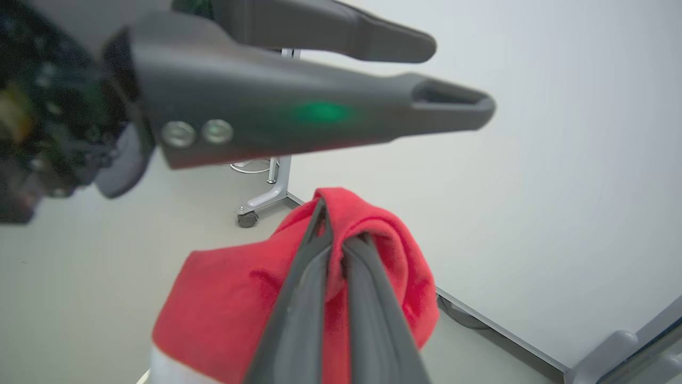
Operator: depth check: pixel (x=421, y=198) beyond pixel (x=487, y=142)? Return a boolean.
Robot: True
Operator: depth check: pixel (x=545, y=86) beyond pixel (x=332, y=181)? Return a boolean.
Robot: False
Operator: depth check: pixel (x=528, y=301) beyond pixel (x=518, y=28)? Return a boolean.
Robot: True
